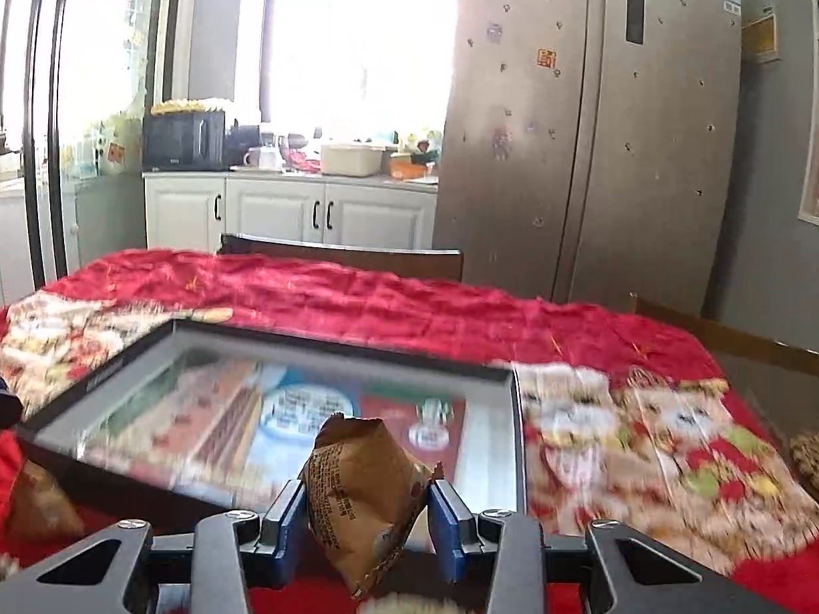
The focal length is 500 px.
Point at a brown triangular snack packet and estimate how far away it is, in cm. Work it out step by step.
Pixel: (367, 492)
Edge pixels: (326, 553), (391, 435)
Size in pixels = √((391 - 326)² + (553 - 435)²) = 135 px
Physical size ≈ 3.5 cm
Distance = focal length × physical size / size in pixels = 500 × 3.5 / 135 = 13.0 cm
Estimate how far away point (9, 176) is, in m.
2.570
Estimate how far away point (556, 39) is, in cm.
113.6
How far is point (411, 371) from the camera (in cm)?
42.5
